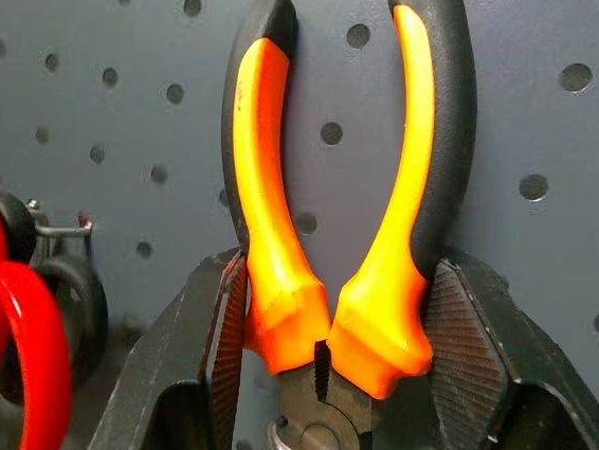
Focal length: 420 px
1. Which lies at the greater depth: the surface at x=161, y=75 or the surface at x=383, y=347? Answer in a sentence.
The farther one is the surface at x=161, y=75.
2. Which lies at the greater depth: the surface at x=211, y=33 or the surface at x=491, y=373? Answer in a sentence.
The farther one is the surface at x=211, y=33.
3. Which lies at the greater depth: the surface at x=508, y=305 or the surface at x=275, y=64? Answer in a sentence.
The farther one is the surface at x=275, y=64.
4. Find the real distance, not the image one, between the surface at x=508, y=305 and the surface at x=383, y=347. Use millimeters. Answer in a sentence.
The distance is about 24 millimeters.
